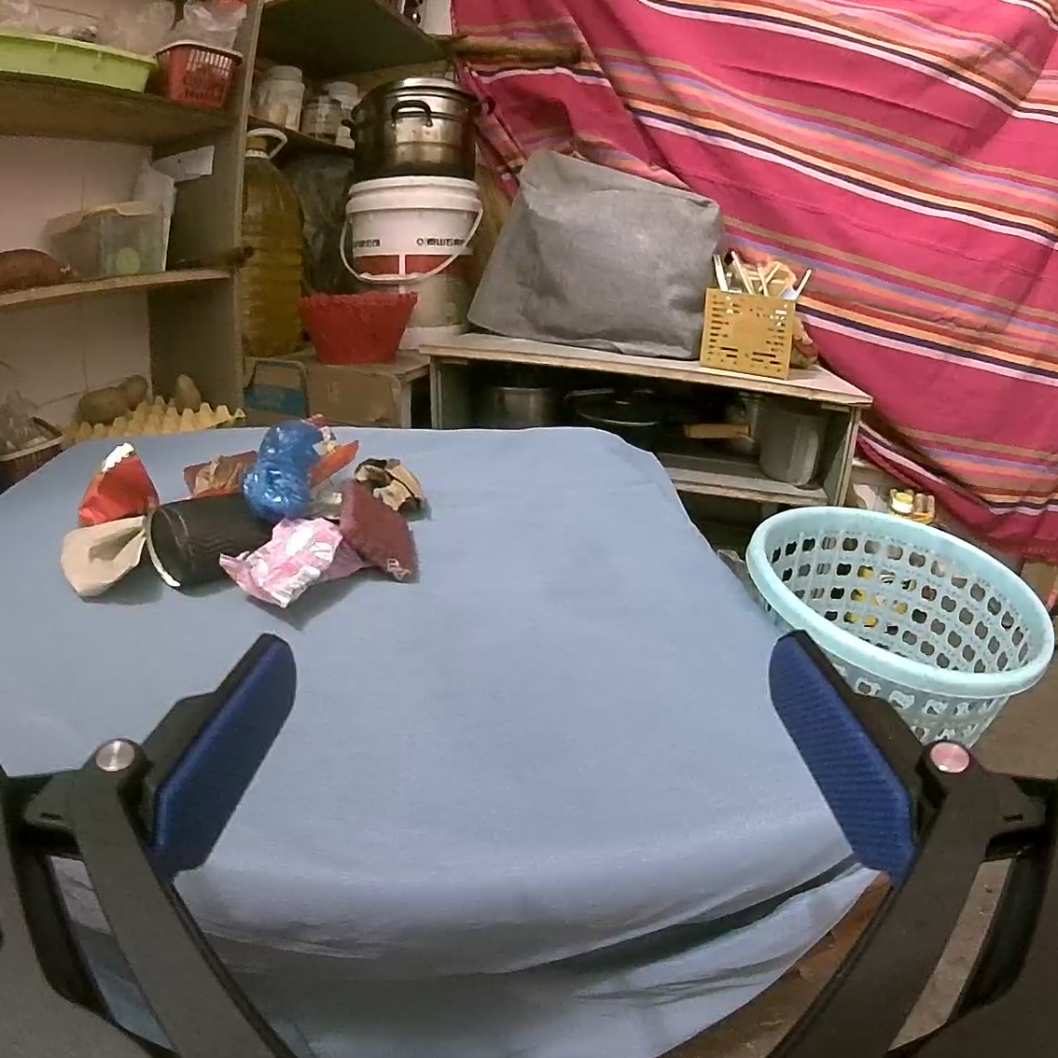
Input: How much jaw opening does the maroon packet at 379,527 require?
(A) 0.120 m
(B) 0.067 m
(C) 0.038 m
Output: (B) 0.067 m
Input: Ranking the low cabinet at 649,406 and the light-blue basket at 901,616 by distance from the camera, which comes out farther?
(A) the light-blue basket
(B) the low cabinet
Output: (B) the low cabinet
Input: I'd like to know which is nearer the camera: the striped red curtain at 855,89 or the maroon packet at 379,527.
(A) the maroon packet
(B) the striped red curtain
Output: (A) the maroon packet
